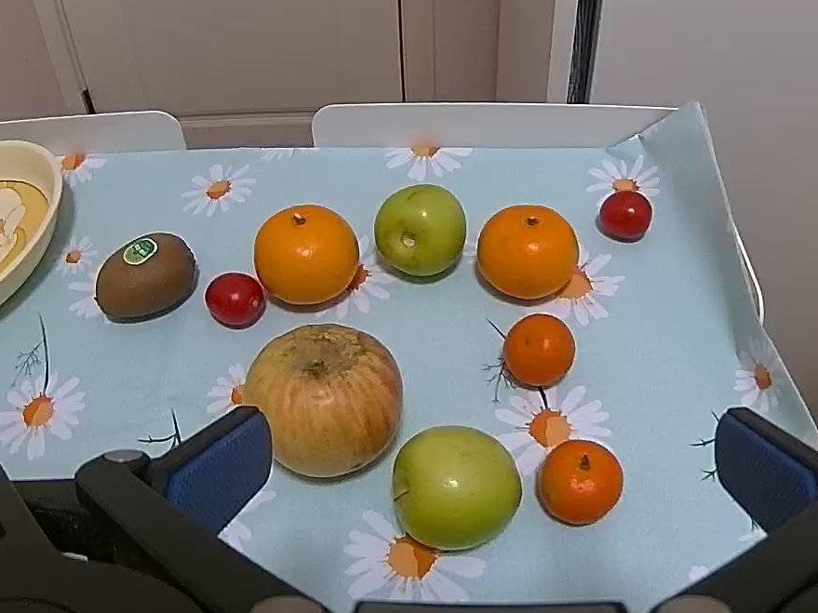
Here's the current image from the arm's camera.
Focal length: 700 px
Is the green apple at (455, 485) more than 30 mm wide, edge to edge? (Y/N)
Y.
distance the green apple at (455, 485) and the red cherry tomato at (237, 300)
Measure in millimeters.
About 177 mm.
